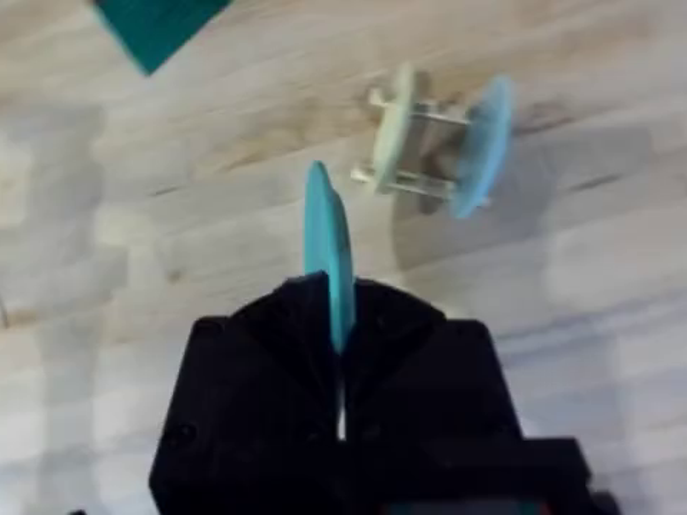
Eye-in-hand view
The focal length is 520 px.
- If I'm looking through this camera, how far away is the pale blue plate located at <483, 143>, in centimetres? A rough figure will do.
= 41
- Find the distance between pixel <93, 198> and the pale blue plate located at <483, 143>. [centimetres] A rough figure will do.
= 39
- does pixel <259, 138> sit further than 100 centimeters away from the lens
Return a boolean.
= false
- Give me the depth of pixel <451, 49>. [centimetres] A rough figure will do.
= 47
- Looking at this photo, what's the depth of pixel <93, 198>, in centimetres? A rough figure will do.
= 53
